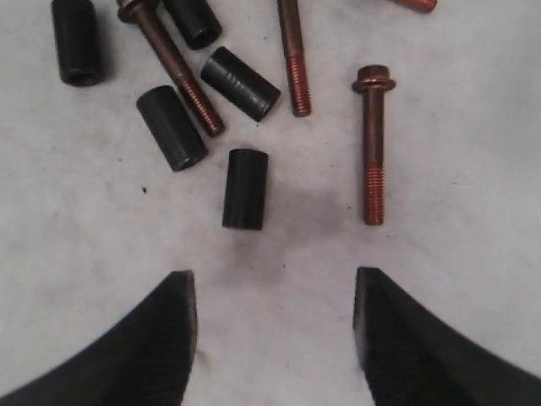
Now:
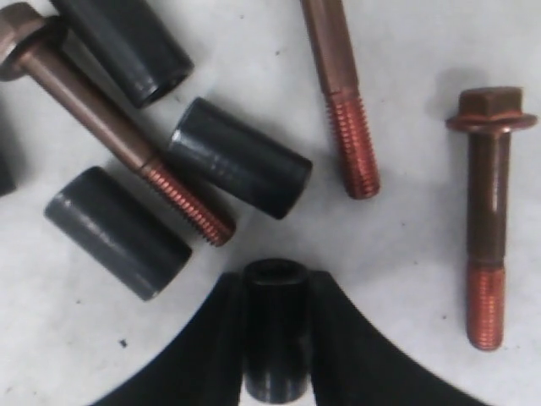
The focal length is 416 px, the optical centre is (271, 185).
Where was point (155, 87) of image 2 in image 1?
[201, 30]
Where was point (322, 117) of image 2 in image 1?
[285, 75]
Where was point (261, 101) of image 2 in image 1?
[253, 61]
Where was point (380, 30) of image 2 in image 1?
[319, 38]
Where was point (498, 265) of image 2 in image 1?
[379, 165]
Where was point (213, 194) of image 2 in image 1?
[218, 106]
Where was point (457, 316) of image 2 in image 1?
[357, 207]
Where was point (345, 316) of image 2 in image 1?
on the gripper
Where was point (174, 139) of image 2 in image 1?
[206, 58]
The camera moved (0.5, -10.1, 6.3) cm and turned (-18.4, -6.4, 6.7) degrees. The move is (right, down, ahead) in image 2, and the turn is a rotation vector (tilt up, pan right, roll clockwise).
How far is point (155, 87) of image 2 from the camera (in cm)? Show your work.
In image 1: (201, 30)
Lens distortion: small
Without the rotation = (201, 30) rotated by (18.4, 6.4, -6.7) degrees = (210, -136)
Disparity in y = -136 - 87 = -223 px
Pixels from centre = -136 - 185 = -321 px
Depth = (focal length * move down - pixels from centre * move ahead) / disparity = (416 * (-10.1) - (-321) * 6.3) / (-223) = (-4201.6 - (-2022.3)) / (-223) = -2179.3 / (-223) = 9.8 cm
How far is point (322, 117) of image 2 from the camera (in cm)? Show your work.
In image 1: (285, 75)
Lens distortion: small
Without the rotation = (285, 75) rotated by (18.4, 6.4, -6.7) degrees = (314, -93)
Disparity in y = -93 - 117 = -210 px
Pixels from centre = -93 - 185 = -278 px
Depth = (focal length * move down - pixels from centre * move ahead) / disparity = (416 * (-10.1) - (-278) * 6.3) / (-210) = (-4201.6 - (-1751.4)) / (-210) = -2450.2 / (-210) = 11.7 cm
